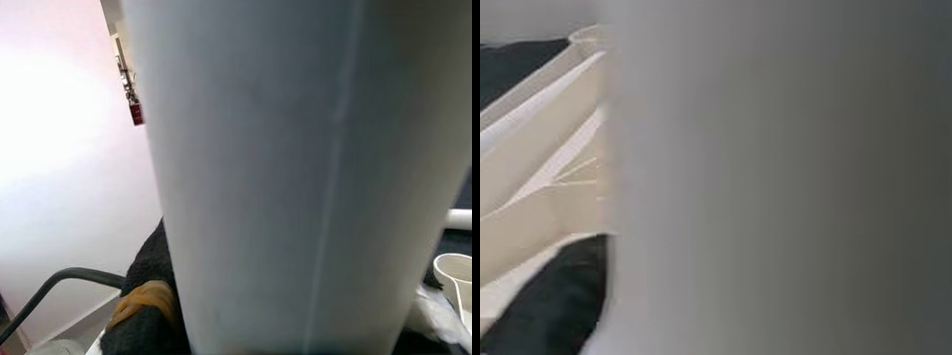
Query: Determine whether the leg at pixel (x=874, y=213) is located at a distance greater than 100 mm from the camera.
Result: No
Query: Less than 100 mm from the camera: is that where the spot at pixel (x=746, y=262) is?
Result: Yes
Query: dist the spot at pixel (x=651, y=150) to the leg at pixel (x=874, y=213) in millimeters?
Result: 26
Query: More than 900 mm between the camera and the spot at pixel (x=512, y=114)?
Result: No
Query: Seen from the camera, which is farther off, the spot at pixel (x=539, y=338) or the spot at pixel (x=515, y=215)?
Result: spot at pixel (x=515, y=215)
Query: camera to the spot at pixel (x=572, y=147) distance pls
I need it in millimeters.
Result: 501
Query: What is the depth value of the spot at pixel (x=651, y=150) in millimeters?
Result: 72
Query: Now find how far the spot at pixel (x=800, y=133) is from the spot at pixel (x=515, y=215). I need it in millimeters.
Result: 357
